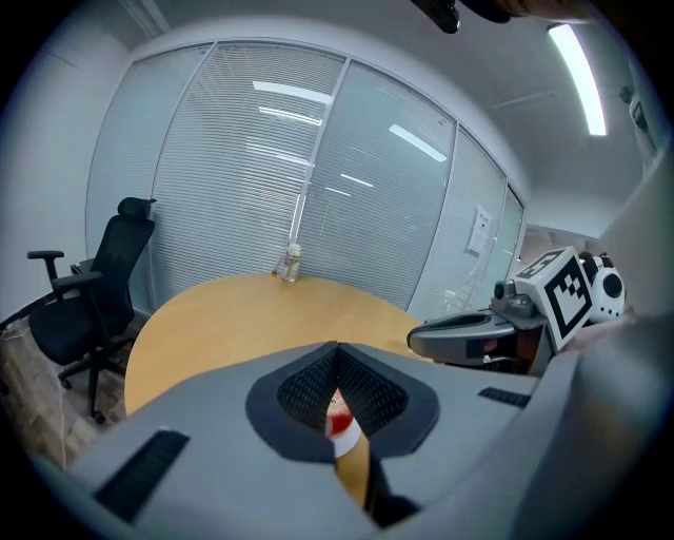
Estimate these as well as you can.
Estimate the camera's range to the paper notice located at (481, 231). 1226 millimeters
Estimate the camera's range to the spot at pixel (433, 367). 63 millimeters
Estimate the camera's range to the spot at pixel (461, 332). 106 millimeters
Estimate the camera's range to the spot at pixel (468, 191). 1075 millimeters
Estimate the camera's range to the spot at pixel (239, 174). 743 millimeters
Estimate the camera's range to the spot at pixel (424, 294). 1241 millimeters
